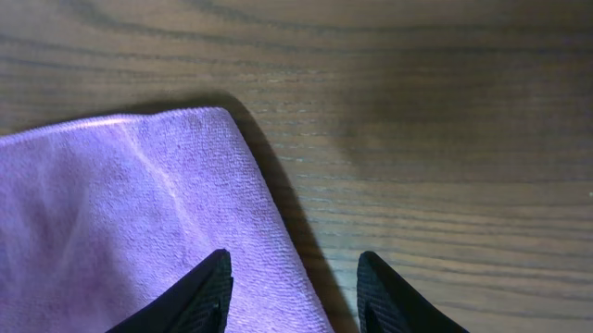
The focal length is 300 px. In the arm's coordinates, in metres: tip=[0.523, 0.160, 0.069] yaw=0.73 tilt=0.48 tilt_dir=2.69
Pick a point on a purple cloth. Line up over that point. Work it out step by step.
Purple cloth: at (134, 192)
Going straight down, the gripper lands at: (320, 228)
Offset right in the image ≈ -0.120 m
Offset up in the image ≈ 0.017 m
Image right, in the arm's axes = (cos(yaw), sin(yaw)) = (cos(0.73), sin(0.73)) = (0.745, 0.667)
Image up, in the arm's axes = (-sin(yaw), cos(yaw)) = (-0.667, 0.745)
Move = offset right × image right + offset up × image up = -0.120 × (0.745, 0.667) + 0.017 × (-0.667, 0.745) = (-0.101, -0.067) m
New position = tip + move = (0.523, 0.160) + (-0.101, -0.067) = (0.422, 0.093) m
Length of the move = √((-0.101)² + (-0.067)²) = 0.121 m
Lined up before moving (within 0.02 m)? 0.121 ≥ 0.02, so no
